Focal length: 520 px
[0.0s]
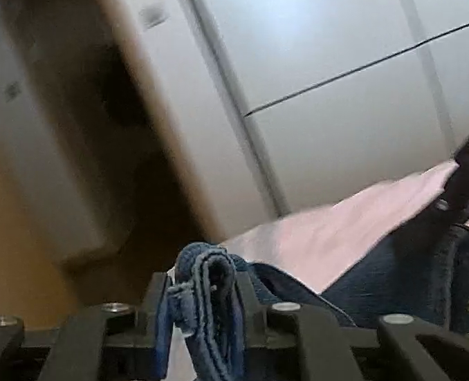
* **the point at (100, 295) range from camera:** 9 ft.
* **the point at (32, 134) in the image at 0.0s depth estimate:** 9 ft.
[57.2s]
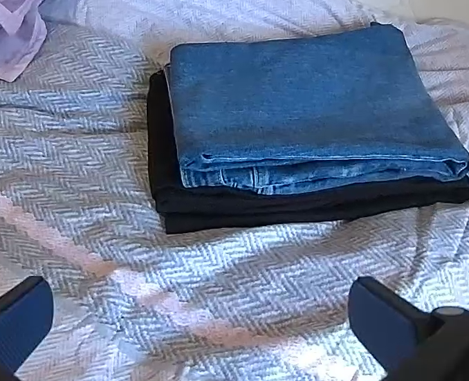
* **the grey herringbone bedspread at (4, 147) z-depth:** 2 ft.
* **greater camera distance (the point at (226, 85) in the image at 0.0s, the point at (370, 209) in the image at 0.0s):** The point at (226, 85) in the image at 0.0s.
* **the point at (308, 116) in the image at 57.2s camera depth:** 2 ft.
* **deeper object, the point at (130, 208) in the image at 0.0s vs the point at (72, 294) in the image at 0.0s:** The point at (130, 208) in the image at 0.0s.
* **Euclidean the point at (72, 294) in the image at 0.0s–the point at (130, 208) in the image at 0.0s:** 4 ft.
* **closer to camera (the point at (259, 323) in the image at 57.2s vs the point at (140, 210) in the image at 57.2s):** The point at (259, 323) in the image at 57.2s.
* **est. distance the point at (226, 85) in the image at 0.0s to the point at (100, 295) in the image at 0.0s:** 5 ft.
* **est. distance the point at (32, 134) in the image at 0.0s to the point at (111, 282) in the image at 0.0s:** 3 ft.
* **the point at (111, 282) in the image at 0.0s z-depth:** 9 ft.
